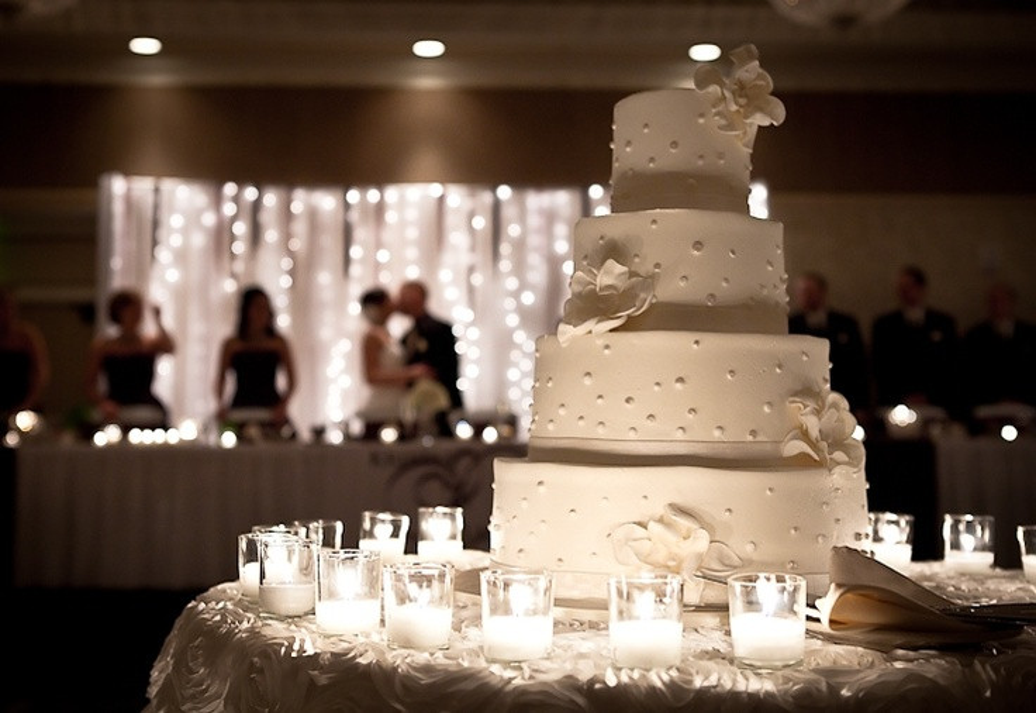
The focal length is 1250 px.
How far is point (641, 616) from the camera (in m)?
1.965
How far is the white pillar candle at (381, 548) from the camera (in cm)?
298.2
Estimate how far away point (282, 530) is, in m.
2.706
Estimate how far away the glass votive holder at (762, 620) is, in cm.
201.2
